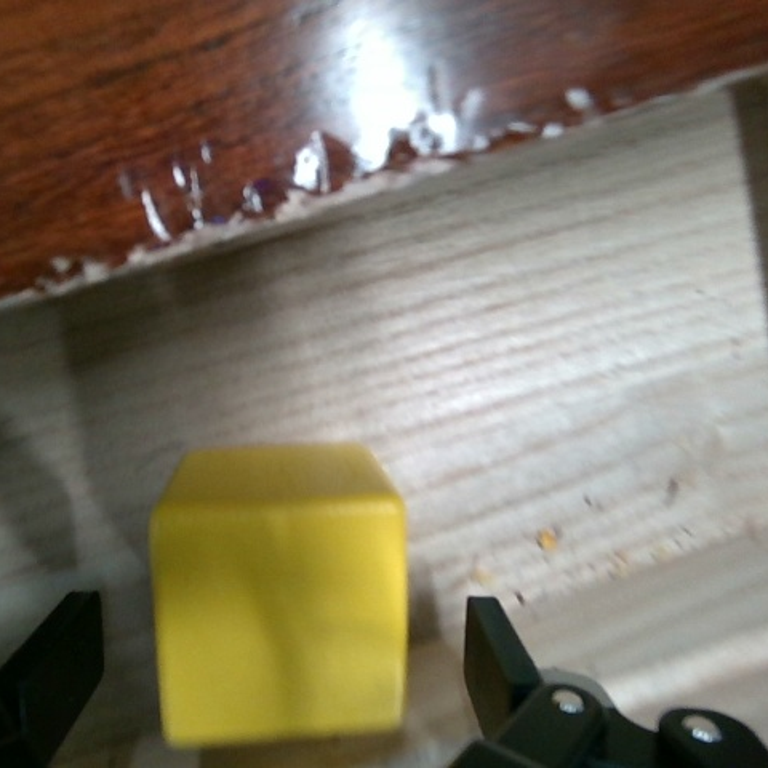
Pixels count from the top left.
To point straight at the block at 280,591, the robot's hand shifts in its camera picture up.
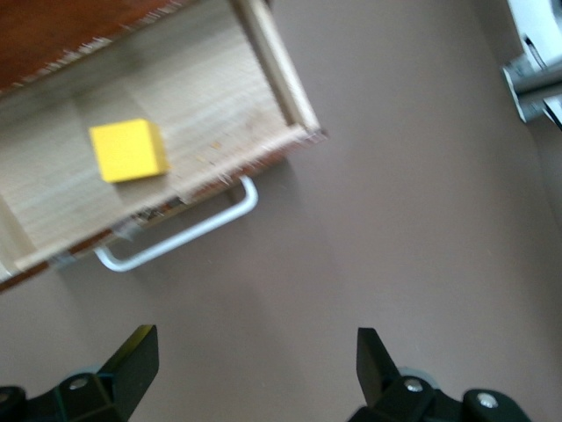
To point straight at the pale wooden tray at 193,114, the robot's hand shifts in its camera picture up.
